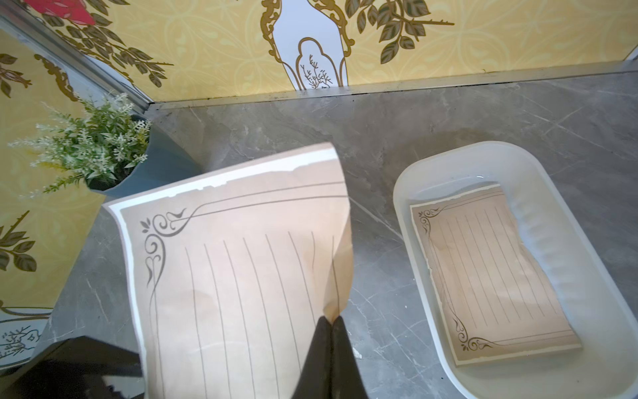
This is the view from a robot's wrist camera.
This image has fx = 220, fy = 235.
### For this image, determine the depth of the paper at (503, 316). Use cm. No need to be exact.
around 27 centimetres

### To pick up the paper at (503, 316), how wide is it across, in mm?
around 126 millimetres

